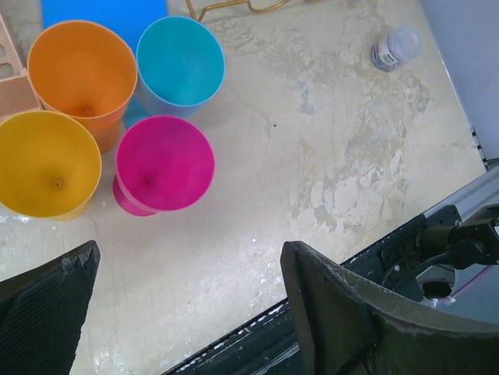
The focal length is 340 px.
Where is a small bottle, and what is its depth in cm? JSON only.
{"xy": [396, 50], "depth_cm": 55.7}
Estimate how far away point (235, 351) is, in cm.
44.9
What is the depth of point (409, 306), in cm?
8.0
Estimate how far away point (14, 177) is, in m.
0.277
